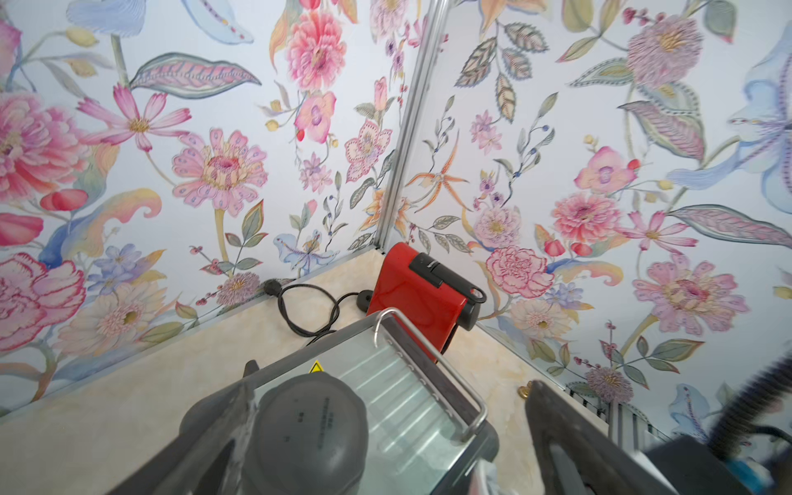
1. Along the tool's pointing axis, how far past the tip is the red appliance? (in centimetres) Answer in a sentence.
The gripper's remaining advance to be level with the red appliance is 35.1 centimeters.
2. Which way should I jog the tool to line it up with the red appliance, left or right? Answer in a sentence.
For alignment with the red appliance, the direction of travel is right.
